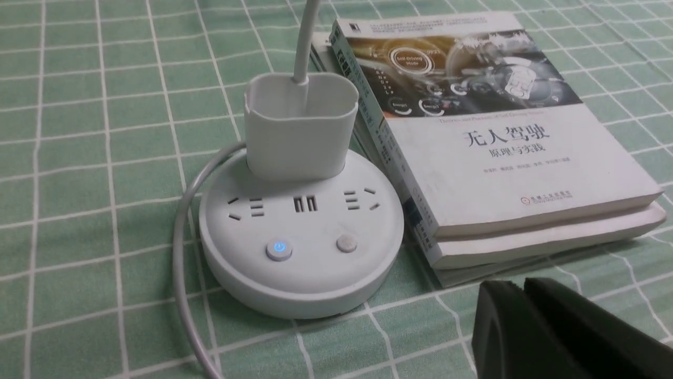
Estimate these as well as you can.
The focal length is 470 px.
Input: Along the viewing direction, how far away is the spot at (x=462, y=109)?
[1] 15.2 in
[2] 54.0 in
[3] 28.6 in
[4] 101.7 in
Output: [1] 15.2 in
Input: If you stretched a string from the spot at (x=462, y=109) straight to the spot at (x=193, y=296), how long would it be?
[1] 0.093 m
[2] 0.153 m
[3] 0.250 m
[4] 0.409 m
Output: [3] 0.250 m
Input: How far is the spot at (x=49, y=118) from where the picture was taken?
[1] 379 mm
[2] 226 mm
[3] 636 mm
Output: [1] 379 mm
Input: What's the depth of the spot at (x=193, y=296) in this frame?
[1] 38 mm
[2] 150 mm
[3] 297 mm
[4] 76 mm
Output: [3] 297 mm
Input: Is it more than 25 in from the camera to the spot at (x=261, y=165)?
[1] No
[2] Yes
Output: [1] No
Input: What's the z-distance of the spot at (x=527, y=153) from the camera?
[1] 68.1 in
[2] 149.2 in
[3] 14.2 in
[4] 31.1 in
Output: [3] 14.2 in
